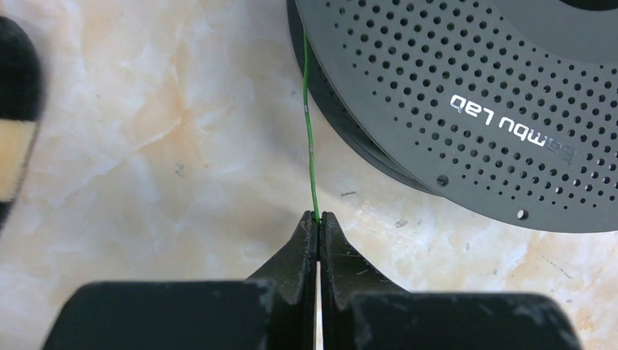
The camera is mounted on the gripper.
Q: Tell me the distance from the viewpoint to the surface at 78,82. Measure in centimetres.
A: approximately 16.7 centimetres
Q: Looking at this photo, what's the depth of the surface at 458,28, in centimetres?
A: approximately 10.5 centimetres
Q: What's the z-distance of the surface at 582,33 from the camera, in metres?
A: approximately 0.107 metres
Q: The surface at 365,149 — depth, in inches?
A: approximately 6.8 inches
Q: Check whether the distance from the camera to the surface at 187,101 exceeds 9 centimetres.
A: yep
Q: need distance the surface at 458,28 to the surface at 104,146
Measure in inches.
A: approximately 6.3 inches
